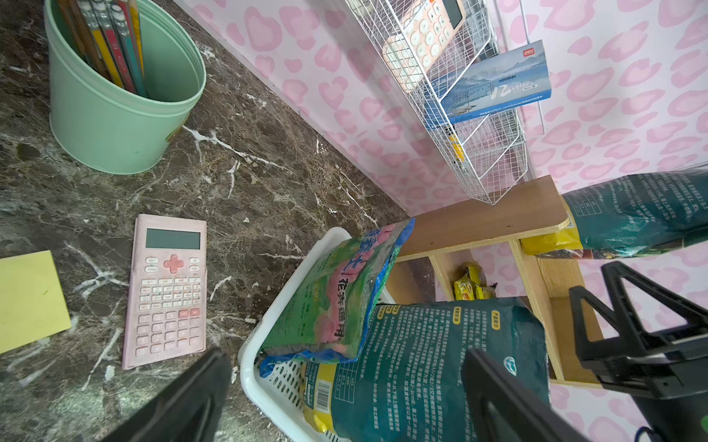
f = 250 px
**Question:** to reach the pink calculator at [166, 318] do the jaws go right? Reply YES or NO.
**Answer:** NO

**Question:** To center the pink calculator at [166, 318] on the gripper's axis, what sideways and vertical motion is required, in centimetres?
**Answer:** Left by 21.2 centimetres, down by 14.1 centimetres

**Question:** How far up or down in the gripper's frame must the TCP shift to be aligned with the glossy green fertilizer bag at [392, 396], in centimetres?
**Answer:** Down by 20.2 centimetres

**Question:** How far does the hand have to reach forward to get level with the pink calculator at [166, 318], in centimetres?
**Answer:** Roughly 15.0 centimetres

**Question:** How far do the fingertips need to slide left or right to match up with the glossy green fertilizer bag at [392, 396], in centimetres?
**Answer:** Right by 5.2 centimetres

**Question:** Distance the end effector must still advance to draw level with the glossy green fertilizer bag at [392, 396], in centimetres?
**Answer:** Roughly 10.1 centimetres

